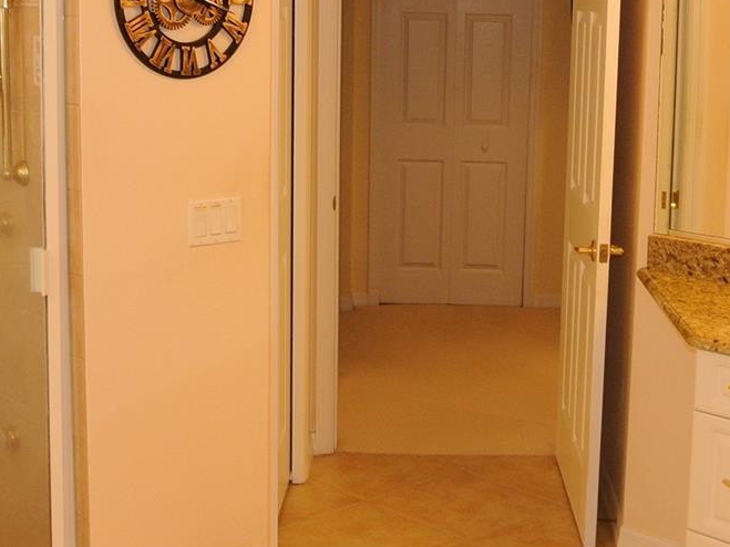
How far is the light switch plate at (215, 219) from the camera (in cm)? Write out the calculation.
Opposite edges: (188, 222), (242, 222)
True size ~ 13.6 cm
Apparent size = 242 - 188 = 54 px
Focal length ~ 1330 px
Distance from the camera = focal length * true size / apparent size = 1330 * 13.6 / 54 = 335.0 cm
